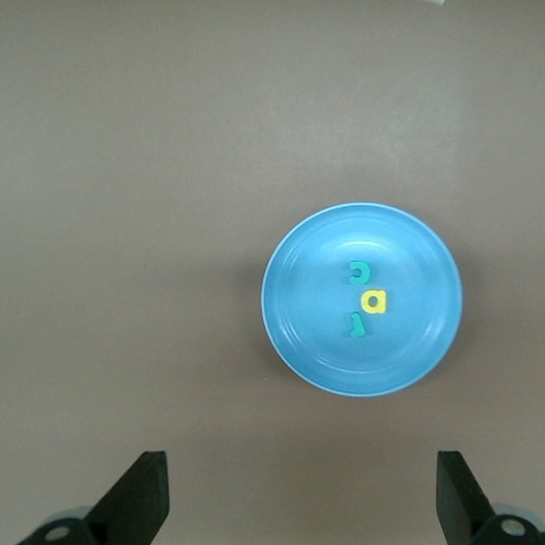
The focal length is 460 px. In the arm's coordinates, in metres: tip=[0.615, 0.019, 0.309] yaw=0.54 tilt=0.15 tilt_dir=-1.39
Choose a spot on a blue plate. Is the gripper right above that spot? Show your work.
Blue plate: at (307, 312)
Spot straight below the gripper: (339, 279)
Error right in the picture ≈ -0.033 m
Error up in the picture ≈ -0.034 m
Picture right, in the arm's axes = (cos(yaw), sin(yaw)) = (cos(0.54), sin(0.54)) = (0.858, 0.514)
Picture up, in the arm's axes = (-sin(yaw), cos(yaw)) = (-0.514, 0.858)
Move = error right × picture right + error up × picture up = -0.033 × (0.858, 0.514) + (-0.034) × (-0.514, 0.858) = (-0.011, -0.046) m
New position = tip + move = (0.615, 0.019) + (-0.011, -0.046) = (0.604, -0.027) m
Length of the move = √((-0.011)² + (-0.046)²) = 0.047 m
Lined up (within 0.02 m)? 0.047 ≥ 0.02, so no
